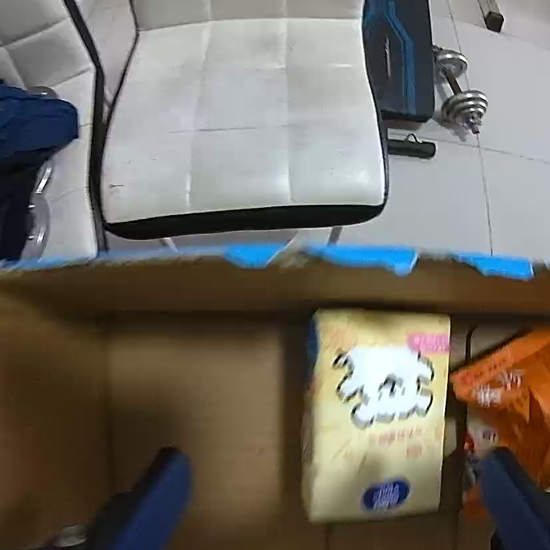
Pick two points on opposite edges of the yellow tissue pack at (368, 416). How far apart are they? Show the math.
Physical size ≈ 6.3 cm
Opposite edges: (306, 413), (444, 421)
Size in pixels = sqrt((444 - 306)^2 + (421 - 413)^2) = 138 px
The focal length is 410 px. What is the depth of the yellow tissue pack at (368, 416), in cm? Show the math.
Depth = focal length * physical size / size in pixels = 410 * 6.3 / 138 = 18.7 cm
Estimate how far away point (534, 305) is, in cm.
19.0
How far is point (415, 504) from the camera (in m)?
0.179
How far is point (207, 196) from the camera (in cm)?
53.0
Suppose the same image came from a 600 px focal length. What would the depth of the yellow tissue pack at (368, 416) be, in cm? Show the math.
Depth = focal length * physical size / size in pixels = 600 * 6.3 / 138 = 27.4 cm
